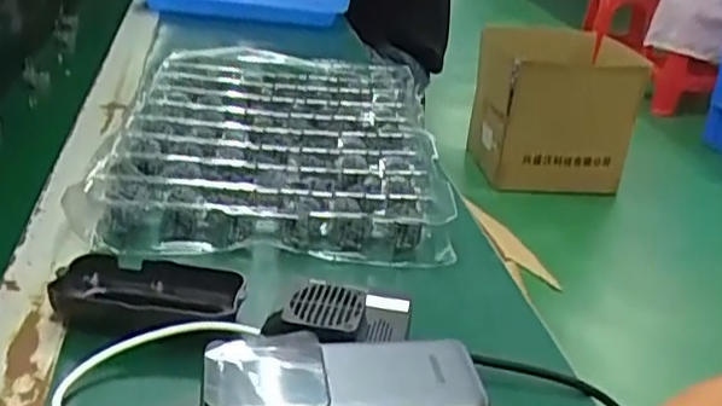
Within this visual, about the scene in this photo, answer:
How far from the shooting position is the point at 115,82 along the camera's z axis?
31.96 inches

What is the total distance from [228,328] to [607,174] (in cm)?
239.7

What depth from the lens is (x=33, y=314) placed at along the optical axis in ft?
1.48

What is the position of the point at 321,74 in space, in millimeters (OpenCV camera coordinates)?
(-42, -137, 809)

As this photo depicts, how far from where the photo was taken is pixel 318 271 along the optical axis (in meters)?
0.54

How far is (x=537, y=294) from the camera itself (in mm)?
1844

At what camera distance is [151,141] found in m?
0.62

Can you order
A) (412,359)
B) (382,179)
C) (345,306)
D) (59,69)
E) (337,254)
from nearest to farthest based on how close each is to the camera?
(412,359), (345,306), (337,254), (382,179), (59,69)

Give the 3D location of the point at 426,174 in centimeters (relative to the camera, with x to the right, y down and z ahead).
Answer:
(5.4, -2.3, 61.9)

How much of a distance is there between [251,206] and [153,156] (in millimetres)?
101

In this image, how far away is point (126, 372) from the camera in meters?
0.41

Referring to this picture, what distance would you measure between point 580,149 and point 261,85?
70.54 inches

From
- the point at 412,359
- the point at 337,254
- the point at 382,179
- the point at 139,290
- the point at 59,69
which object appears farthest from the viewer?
the point at 59,69

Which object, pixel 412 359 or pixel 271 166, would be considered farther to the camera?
pixel 271 166

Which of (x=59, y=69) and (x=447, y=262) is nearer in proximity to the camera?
(x=447, y=262)

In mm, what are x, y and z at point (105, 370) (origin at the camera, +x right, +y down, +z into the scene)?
(-136, 89, 406)

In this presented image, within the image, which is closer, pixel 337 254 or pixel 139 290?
pixel 139 290

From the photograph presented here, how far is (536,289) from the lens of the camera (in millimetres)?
1835

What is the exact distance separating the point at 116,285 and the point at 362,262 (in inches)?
6.59

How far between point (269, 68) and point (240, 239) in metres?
0.29

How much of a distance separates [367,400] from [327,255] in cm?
20.9

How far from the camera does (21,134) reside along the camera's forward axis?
0.77m

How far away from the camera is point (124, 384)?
40.2 centimetres
